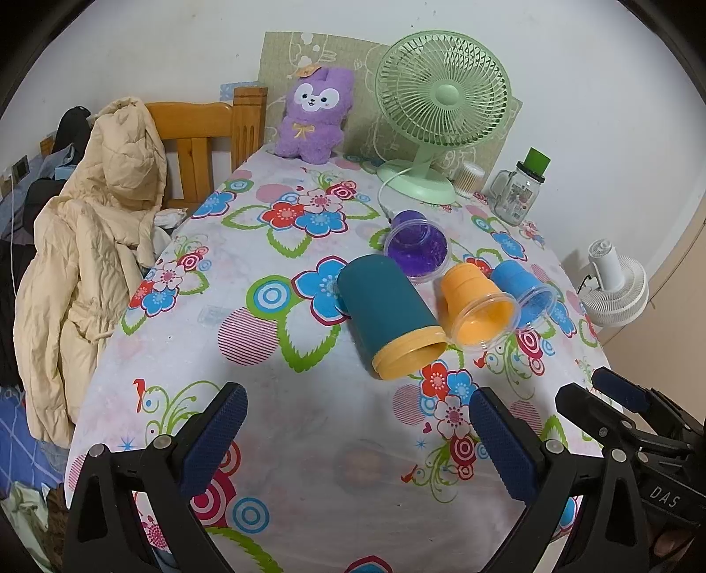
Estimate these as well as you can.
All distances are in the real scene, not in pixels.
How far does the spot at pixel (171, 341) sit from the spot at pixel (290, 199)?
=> 275 mm or so.
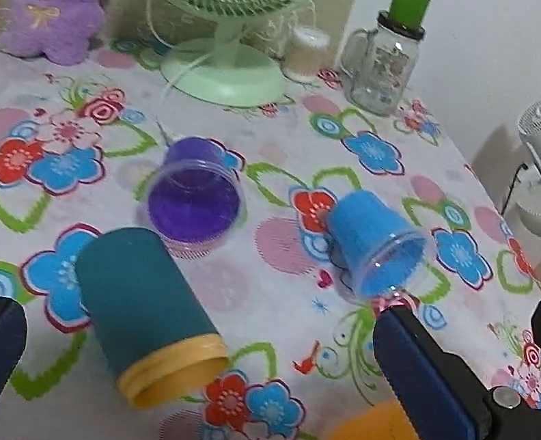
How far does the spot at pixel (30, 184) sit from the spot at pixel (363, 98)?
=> 458 mm or so.
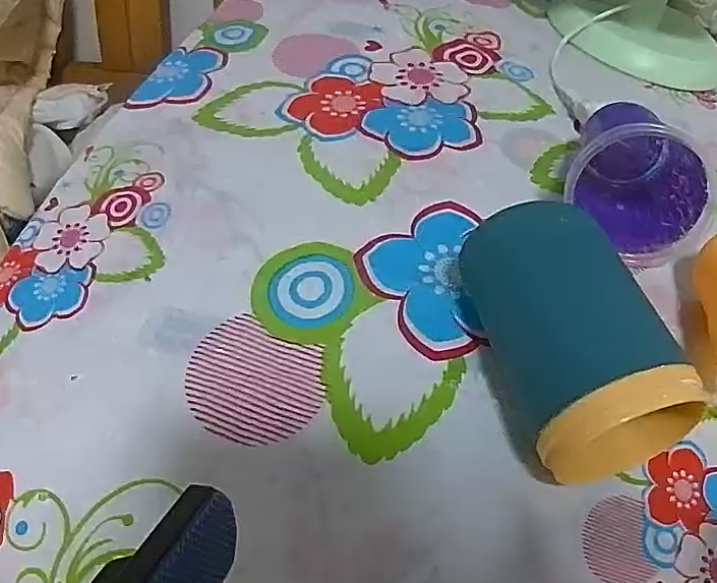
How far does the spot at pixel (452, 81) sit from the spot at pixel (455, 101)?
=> 26 mm or so.
